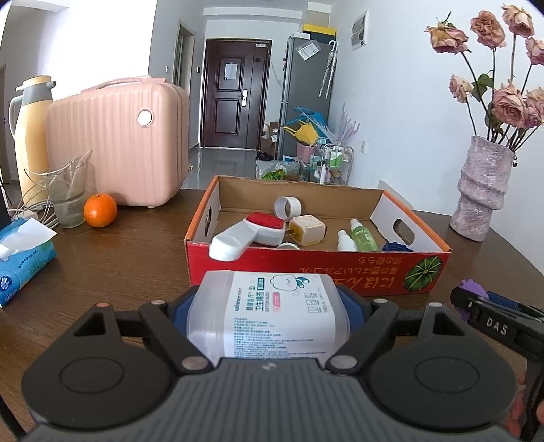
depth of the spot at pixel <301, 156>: 268.1 cm
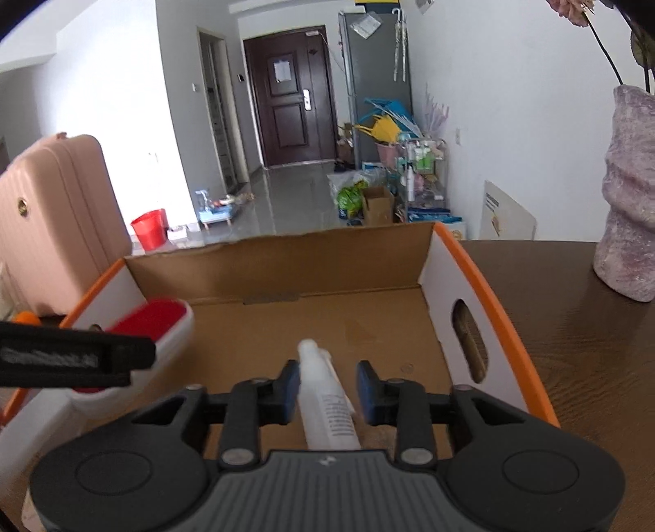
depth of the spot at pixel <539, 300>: 25.8 cm
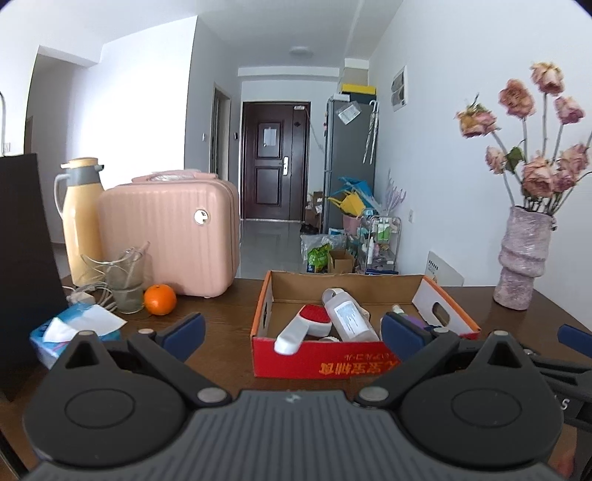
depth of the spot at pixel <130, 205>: 47.9 cm
